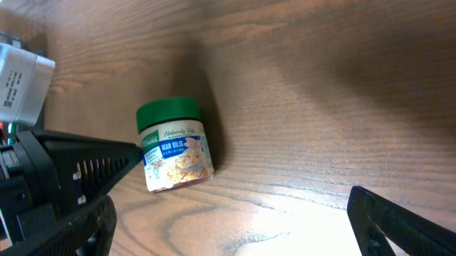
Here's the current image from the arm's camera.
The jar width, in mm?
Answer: Somewhere near 60 mm.
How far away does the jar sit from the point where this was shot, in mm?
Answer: Roughly 204 mm from the viewpoint.
